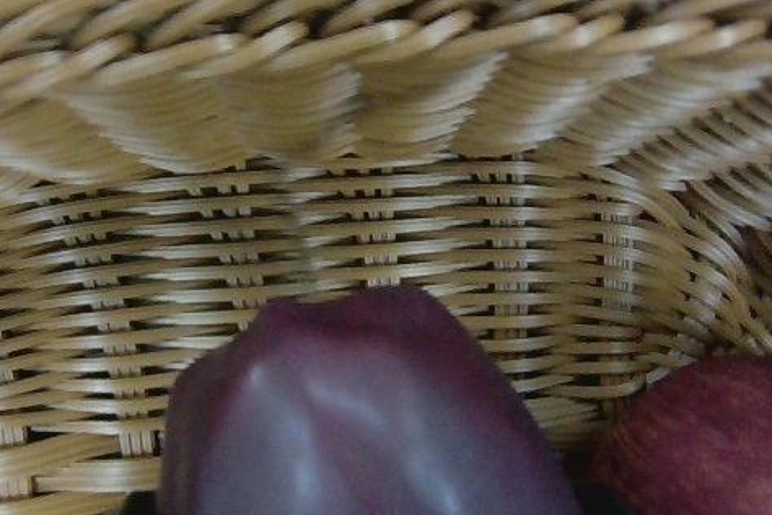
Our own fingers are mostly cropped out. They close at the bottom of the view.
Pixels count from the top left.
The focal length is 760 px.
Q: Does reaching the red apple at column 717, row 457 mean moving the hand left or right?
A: Right
